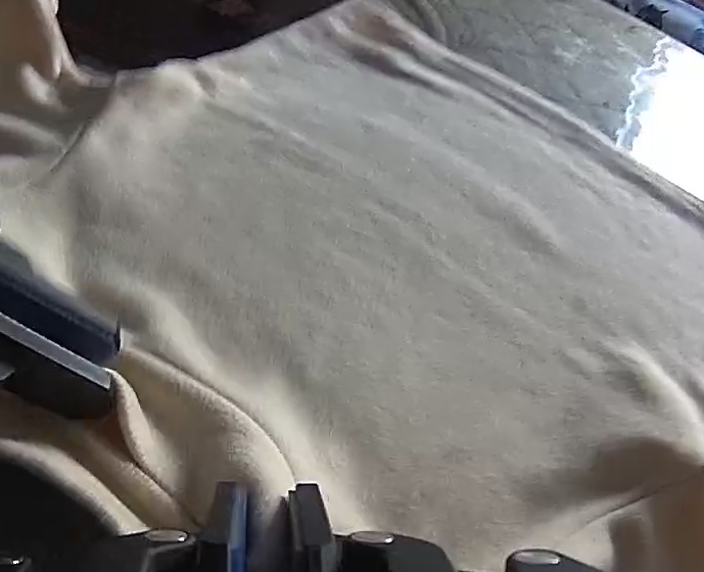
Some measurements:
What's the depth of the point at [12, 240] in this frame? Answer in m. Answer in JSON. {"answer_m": 0.239}
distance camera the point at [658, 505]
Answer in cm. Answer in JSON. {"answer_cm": 22.1}
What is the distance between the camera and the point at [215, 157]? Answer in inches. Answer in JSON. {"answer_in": 11.8}
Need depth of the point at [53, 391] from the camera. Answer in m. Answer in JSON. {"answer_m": 0.181}
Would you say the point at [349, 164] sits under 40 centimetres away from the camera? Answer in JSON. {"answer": true}
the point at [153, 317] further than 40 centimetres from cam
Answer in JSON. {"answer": false}
